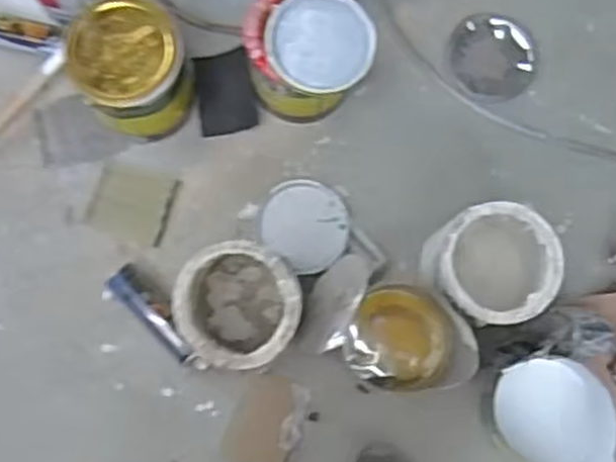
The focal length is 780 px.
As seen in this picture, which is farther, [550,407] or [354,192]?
[354,192]

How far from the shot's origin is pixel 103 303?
1.26 m

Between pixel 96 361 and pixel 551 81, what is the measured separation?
0.90 m

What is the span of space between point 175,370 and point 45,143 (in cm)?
43.5

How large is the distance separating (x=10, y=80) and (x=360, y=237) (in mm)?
635

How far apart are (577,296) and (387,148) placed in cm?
40.2

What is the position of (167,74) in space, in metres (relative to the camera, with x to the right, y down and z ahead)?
(-0.201, -0.224, 1.107)

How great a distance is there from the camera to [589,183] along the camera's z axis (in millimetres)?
1286

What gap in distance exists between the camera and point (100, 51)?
1.10m

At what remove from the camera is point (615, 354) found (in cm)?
121.7

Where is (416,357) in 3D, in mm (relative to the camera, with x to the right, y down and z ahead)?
(175, 204, 1273)

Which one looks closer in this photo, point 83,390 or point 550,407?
point 550,407

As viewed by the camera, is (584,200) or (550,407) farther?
(584,200)

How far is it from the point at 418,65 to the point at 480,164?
20.3 cm

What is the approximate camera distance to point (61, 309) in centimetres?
127.5

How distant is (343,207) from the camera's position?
50.09 inches

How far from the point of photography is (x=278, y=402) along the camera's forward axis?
1247 millimetres

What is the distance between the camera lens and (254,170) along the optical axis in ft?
4.22

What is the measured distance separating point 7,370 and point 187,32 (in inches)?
24.49

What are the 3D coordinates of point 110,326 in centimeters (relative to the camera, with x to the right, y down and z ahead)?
(-31.5, 15.1, 125.9)

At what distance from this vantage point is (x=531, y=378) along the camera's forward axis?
104.3 cm
